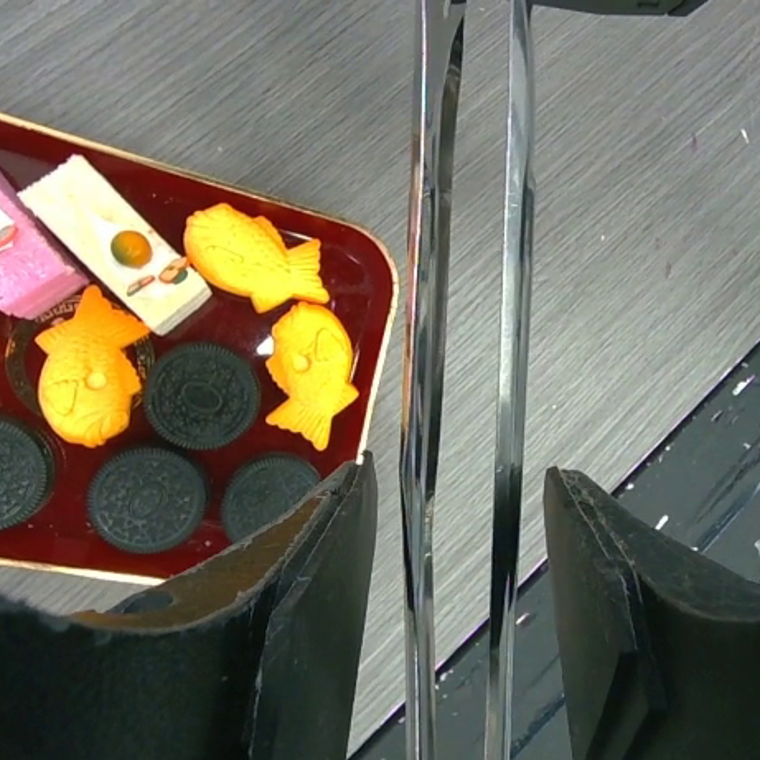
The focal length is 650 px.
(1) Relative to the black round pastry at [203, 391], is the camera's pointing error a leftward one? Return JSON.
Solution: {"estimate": "no"}
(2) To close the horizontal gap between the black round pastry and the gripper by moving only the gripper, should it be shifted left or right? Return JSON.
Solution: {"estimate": "left"}
